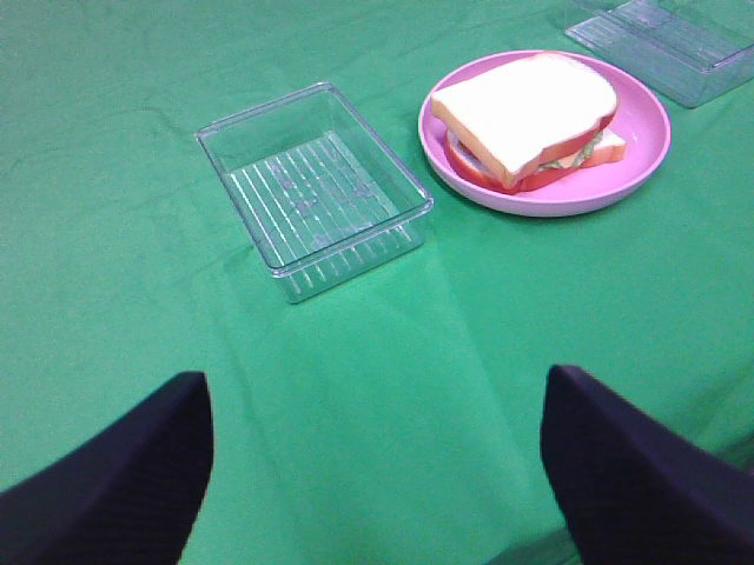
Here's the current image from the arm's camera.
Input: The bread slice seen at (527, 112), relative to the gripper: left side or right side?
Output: Easy: right.
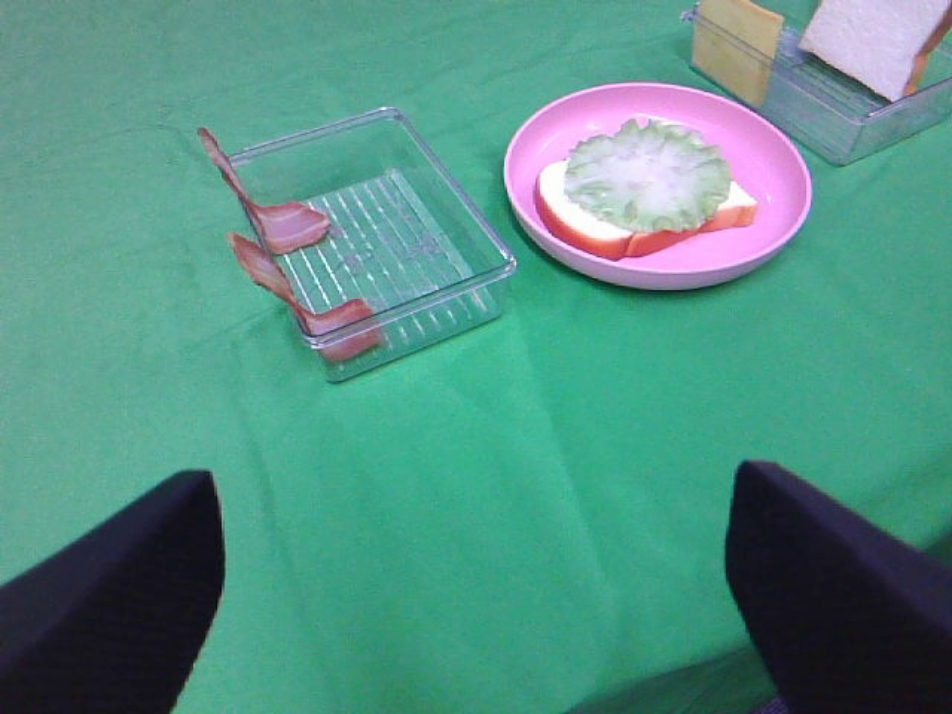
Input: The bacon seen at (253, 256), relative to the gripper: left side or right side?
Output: Easy: left.
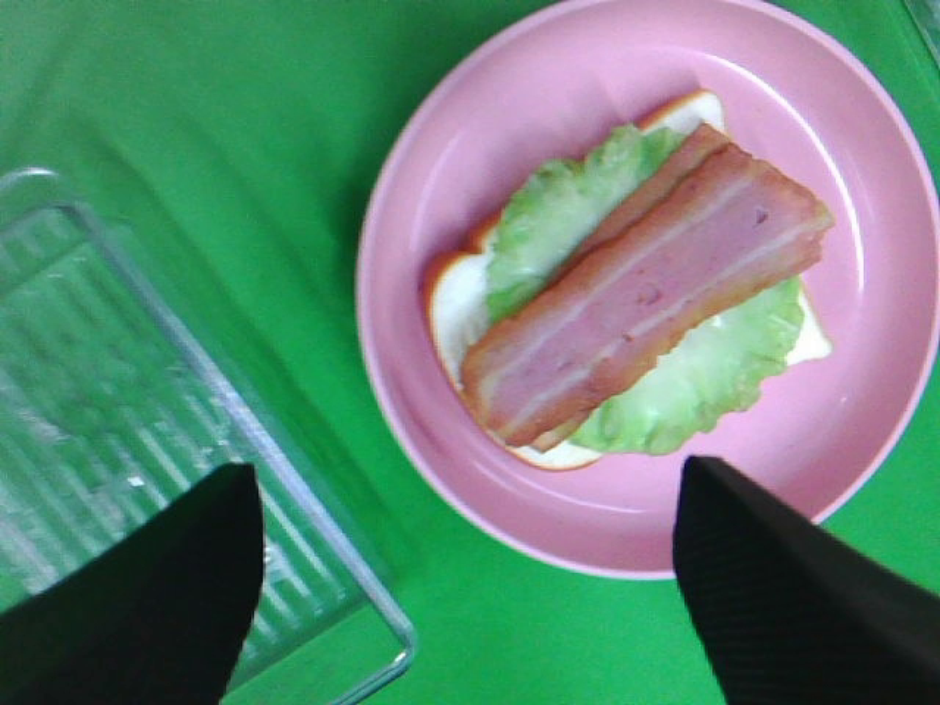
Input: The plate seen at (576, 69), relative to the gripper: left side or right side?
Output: Easy: right.
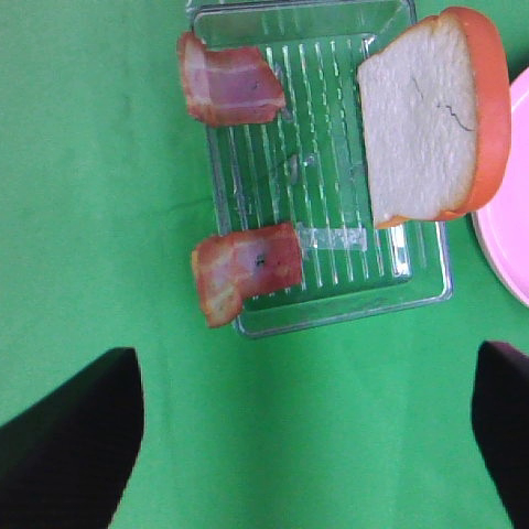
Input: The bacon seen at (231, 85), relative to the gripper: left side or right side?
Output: Easy: left.
